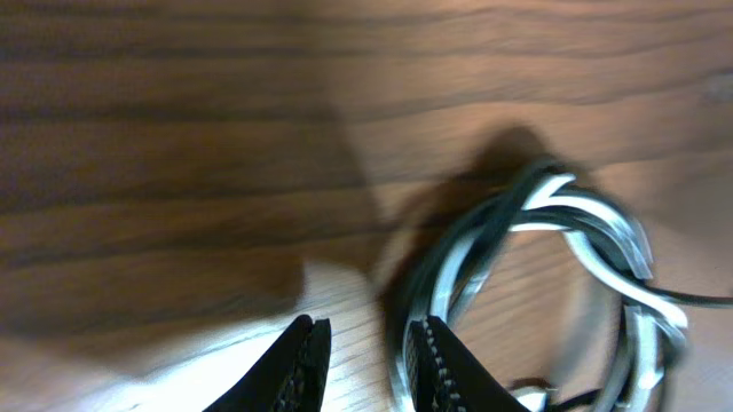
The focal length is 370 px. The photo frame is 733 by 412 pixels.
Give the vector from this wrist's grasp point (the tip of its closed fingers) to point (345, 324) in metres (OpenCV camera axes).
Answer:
(-0.006, 0.002, 0.017)

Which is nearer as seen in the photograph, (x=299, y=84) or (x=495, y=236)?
(x=299, y=84)

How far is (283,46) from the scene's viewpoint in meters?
0.09

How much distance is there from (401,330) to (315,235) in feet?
0.15

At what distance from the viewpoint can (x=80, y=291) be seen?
81 mm

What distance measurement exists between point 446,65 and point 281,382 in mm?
93

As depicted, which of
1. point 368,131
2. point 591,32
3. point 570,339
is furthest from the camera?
point 570,339

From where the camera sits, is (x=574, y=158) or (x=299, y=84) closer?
(x=299, y=84)

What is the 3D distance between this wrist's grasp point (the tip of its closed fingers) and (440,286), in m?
0.03

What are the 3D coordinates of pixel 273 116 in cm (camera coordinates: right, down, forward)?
(-2.4, -2.2, 9.1)

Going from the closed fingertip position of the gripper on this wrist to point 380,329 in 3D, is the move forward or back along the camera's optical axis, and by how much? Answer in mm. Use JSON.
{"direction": "forward", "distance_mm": 23}

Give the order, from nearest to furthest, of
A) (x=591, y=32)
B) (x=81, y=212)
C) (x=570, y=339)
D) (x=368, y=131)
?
(x=81, y=212) → (x=368, y=131) → (x=591, y=32) → (x=570, y=339)

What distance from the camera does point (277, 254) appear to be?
99 mm

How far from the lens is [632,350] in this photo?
15.2 cm

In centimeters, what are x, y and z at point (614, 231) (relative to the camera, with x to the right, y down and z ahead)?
(9.0, 0.9, 13.6)

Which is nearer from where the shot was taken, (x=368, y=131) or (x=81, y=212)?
(x=81, y=212)

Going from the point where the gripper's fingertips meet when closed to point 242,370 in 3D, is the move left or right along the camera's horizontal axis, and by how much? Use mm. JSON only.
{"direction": "left", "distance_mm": 34}

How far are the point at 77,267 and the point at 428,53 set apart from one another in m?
0.10

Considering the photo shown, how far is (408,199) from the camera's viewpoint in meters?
0.11

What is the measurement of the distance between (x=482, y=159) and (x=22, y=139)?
0.12 metres

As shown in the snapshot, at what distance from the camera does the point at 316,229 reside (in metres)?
0.10

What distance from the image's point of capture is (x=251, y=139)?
9.0 centimetres

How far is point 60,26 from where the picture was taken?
0.07 meters

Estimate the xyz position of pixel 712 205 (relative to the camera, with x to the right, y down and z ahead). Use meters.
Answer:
(0.182, -0.001, 0.195)

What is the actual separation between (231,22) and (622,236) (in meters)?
0.15

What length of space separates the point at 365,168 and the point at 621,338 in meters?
0.14

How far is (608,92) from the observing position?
0.14 metres
